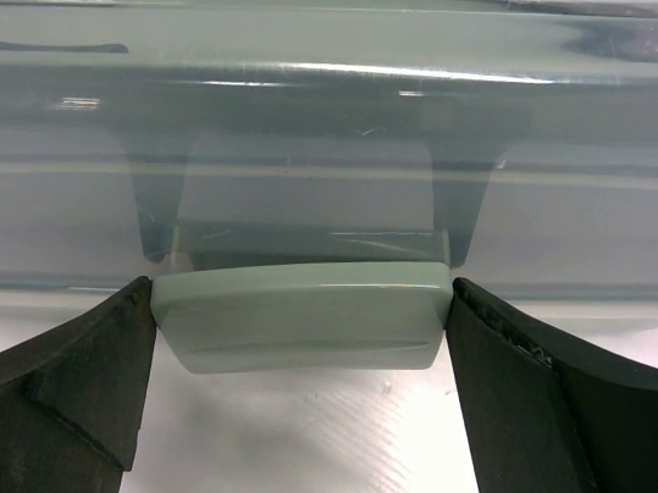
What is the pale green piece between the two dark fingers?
It looks like a plastic latch or clip tab on the edge of a clear container.
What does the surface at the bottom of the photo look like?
A pale, shiny surface
Along the viewing direction, how far away is the green latch at (303, 313) (mm)?
128 mm.
Determine the left-right offset of the green latch at (303, 313) from the fingertips. In mm, please.
2 mm to the right.
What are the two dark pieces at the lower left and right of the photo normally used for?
They are gripper fingers, used for grasping and holding things.
